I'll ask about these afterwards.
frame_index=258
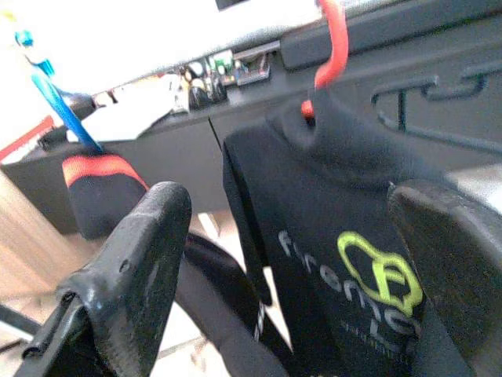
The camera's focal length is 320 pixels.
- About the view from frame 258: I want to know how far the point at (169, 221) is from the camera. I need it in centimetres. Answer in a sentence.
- I'd estimate 8.0 centimetres.
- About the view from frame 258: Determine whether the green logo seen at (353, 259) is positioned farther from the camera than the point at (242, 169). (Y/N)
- N
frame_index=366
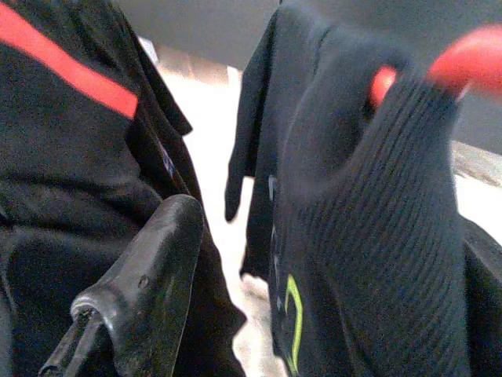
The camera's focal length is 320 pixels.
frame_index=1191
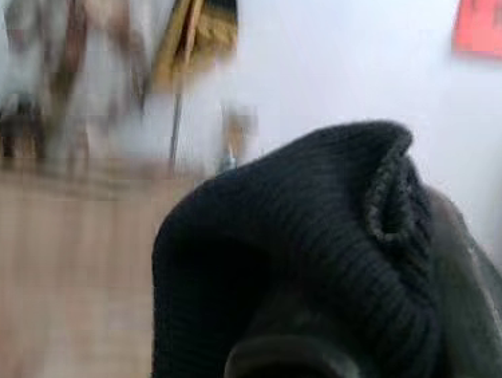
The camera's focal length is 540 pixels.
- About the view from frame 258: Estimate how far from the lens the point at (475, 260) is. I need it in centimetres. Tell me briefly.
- About 6.7 centimetres from the camera.
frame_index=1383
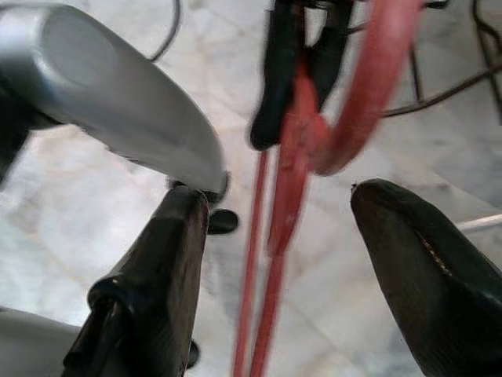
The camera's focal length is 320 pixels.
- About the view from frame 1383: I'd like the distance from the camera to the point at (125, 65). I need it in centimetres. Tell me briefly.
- Roughly 27.5 centimetres.
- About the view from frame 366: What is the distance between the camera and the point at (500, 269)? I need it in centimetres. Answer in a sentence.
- The point at (500, 269) sits about 6.4 centimetres away.
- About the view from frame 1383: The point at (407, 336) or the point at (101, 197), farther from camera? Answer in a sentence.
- It's the point at (101, 197).
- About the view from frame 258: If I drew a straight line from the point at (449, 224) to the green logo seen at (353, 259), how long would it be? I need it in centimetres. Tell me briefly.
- Straight line: 20.4 centimetres.
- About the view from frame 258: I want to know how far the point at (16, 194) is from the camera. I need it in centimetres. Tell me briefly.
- Approximately 104.2 centimetres.
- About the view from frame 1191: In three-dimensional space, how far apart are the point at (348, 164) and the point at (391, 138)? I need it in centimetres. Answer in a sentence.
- They're about 0.7 centimetres apart.
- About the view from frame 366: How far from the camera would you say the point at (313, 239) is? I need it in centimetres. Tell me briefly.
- 6.8 centimetres from the camera.
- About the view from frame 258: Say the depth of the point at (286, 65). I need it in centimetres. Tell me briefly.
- About 87.4 centimetres from the camera.
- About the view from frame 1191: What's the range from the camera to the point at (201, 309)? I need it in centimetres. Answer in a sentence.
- I'd estimate 8.2 centimetres.
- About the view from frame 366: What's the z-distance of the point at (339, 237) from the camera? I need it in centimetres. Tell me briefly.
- Approximately 6.4 centimetres.
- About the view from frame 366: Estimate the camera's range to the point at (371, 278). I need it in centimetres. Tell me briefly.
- Roughly 6.1 centimetres from the viewpoint.
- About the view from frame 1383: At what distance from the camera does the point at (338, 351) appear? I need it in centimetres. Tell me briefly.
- 75.0 centimetres, roughly.
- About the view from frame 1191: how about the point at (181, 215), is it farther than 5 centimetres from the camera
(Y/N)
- Y
